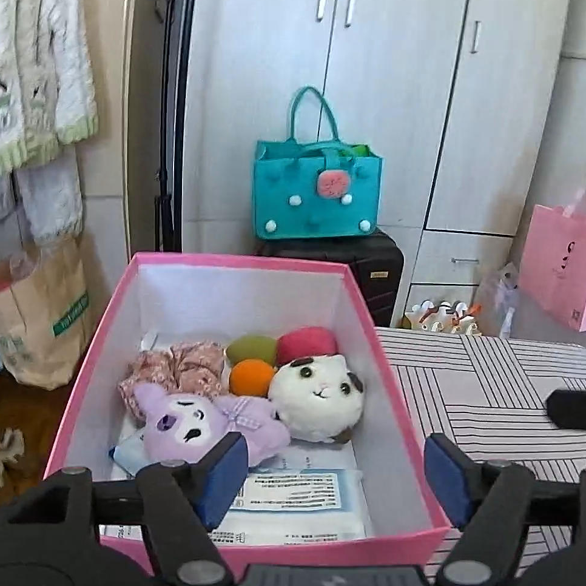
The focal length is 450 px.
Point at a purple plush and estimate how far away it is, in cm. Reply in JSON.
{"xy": [185, 426], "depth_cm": 28.2}
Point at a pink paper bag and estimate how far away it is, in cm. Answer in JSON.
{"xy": [569, 251], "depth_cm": 102.7}
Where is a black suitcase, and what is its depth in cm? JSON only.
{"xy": [374, 259], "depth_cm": 106.8}
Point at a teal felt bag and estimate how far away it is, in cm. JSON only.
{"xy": [310, 190], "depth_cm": 97.1}
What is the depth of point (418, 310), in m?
1.451
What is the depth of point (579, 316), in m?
0.987
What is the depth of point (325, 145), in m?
0.963
